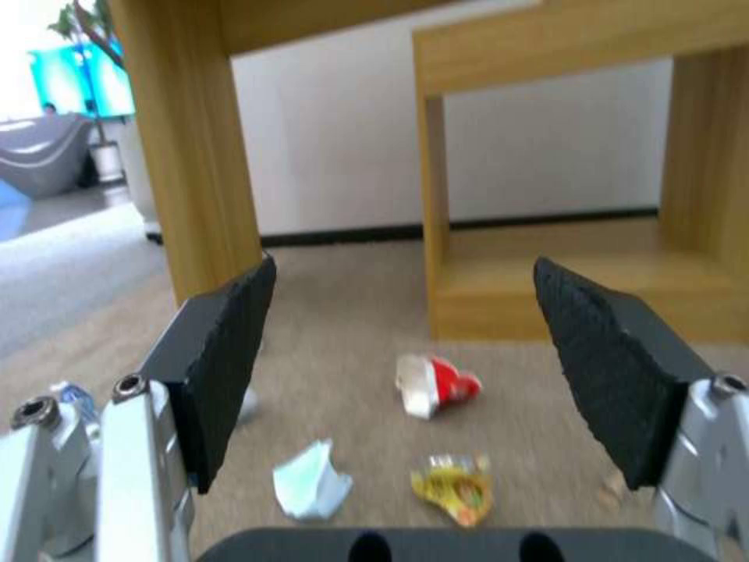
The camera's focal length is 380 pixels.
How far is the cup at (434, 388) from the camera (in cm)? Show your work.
Actual size ≈ 14.1 cm
Opposite edges: (396, 383), (477, 394)
Apparent size = √((477 − 396)² + (394 − 383)²) = 82 px
Distance = focal length × actual size / apparent size = 380 × 14.1 / 82 = 65.3 cm
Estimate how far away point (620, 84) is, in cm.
114.1
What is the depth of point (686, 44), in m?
0.584
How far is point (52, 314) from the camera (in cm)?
135.2
